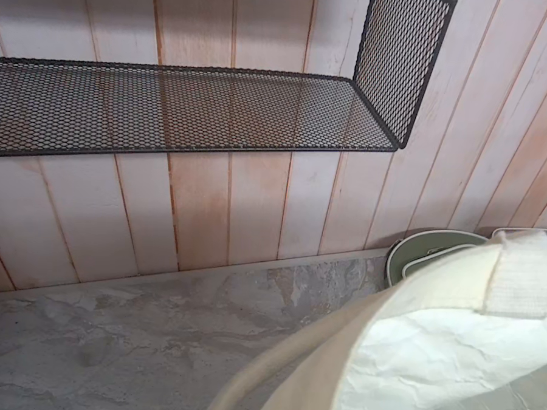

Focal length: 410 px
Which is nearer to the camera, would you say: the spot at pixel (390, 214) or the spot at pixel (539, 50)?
spot at pixel (539, 50)
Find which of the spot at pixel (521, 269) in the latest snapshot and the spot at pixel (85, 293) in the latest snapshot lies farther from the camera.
spot at pixel (85, 293) in the latest snapshot
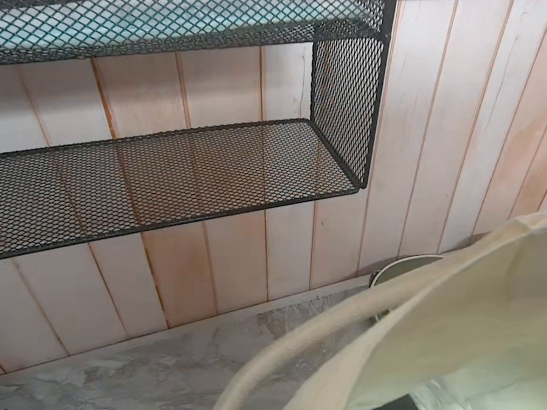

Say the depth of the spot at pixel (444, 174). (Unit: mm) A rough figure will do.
532
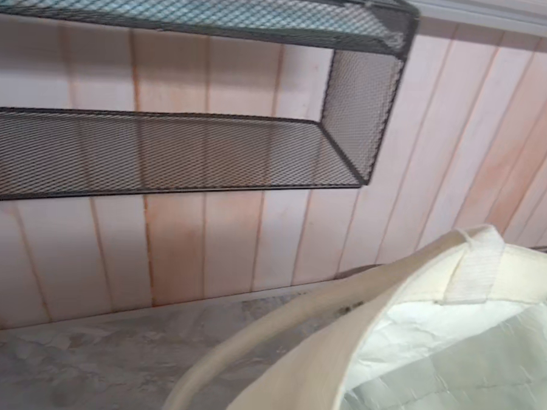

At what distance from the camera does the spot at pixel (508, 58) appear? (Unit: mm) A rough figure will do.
502
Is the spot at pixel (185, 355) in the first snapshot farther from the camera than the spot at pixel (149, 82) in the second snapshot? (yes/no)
yes
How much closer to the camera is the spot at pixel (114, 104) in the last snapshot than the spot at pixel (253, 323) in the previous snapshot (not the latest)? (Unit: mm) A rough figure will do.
102
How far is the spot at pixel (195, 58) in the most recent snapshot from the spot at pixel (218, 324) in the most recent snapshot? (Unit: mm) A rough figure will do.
291
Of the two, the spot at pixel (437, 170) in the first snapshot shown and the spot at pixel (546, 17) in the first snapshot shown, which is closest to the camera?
spot at pixel (546, 17) in the first snapshot shown
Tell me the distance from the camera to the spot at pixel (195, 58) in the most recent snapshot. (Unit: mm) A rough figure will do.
408
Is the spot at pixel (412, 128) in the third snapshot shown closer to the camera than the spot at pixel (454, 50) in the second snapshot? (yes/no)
no
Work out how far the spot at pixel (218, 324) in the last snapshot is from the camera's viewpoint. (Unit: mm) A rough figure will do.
519
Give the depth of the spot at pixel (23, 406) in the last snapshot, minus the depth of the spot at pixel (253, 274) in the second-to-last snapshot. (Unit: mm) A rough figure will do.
-106
